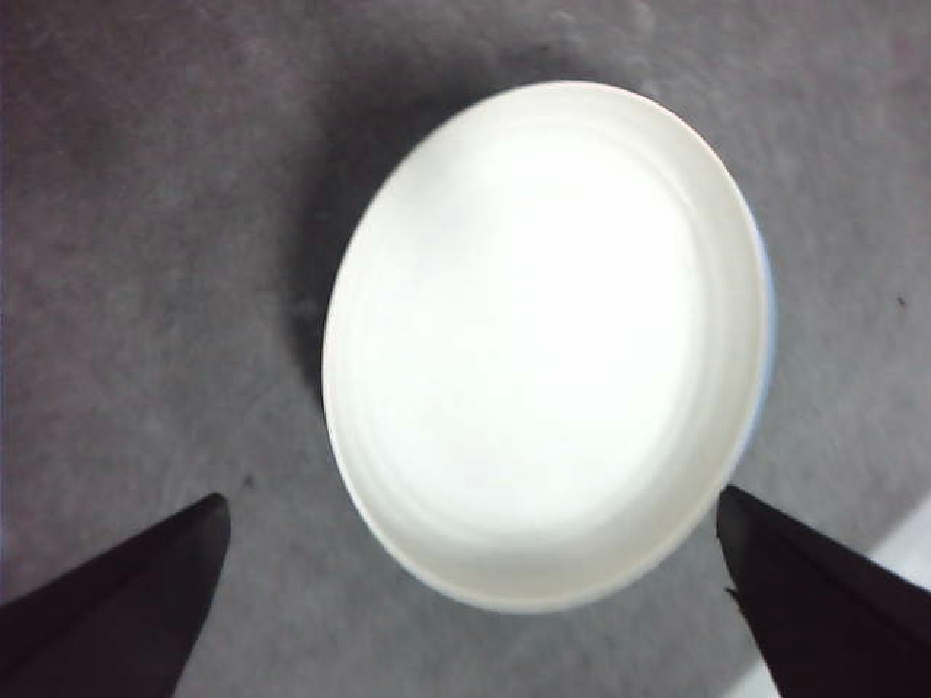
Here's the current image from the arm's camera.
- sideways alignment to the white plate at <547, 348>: 29 millimeters right
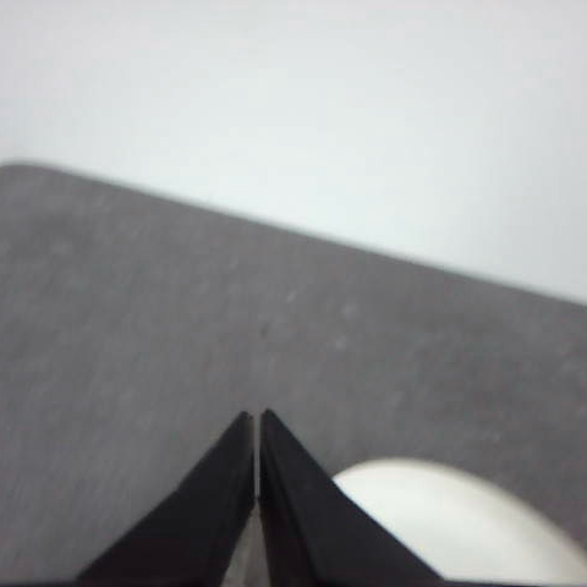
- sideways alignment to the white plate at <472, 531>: 139 millimeters right
